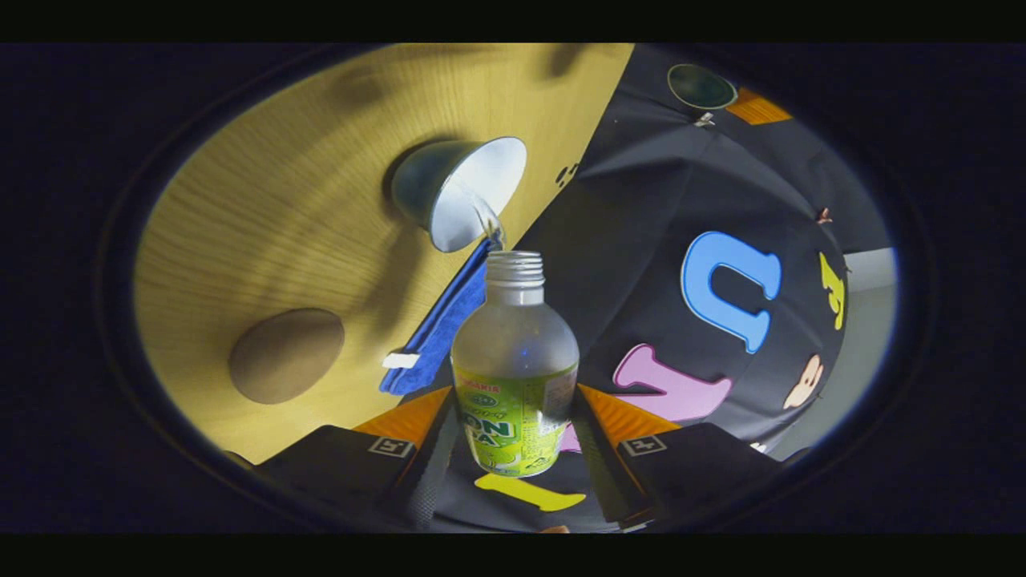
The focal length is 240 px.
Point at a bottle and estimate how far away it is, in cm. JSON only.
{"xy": [515, 345], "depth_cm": 10.5}
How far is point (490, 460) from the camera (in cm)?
12.1
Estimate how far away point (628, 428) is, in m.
0.085
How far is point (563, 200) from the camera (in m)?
0.549
